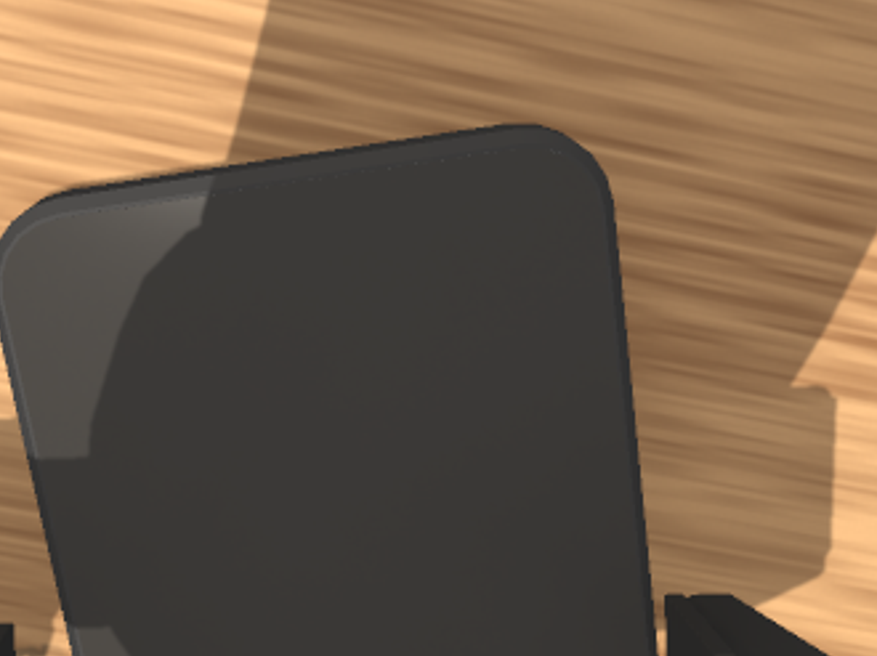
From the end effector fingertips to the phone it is 26 millimeters.
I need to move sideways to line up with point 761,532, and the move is 55 millimeters to the right.
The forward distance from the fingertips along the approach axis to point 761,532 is 8 millimeters.
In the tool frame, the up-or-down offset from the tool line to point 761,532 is 12 millimeters up.
